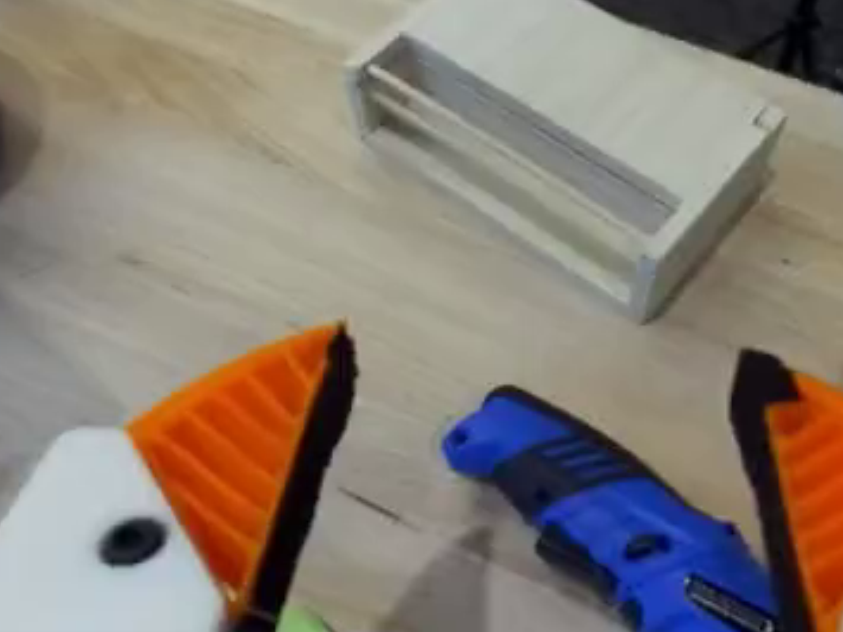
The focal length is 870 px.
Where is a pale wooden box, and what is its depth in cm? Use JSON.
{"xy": [571, 124], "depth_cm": 40.0}
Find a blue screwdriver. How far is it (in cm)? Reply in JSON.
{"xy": [632, 540], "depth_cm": 31.9}
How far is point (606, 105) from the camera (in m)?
0.407
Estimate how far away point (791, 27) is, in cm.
147.9
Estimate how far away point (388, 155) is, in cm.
45.6
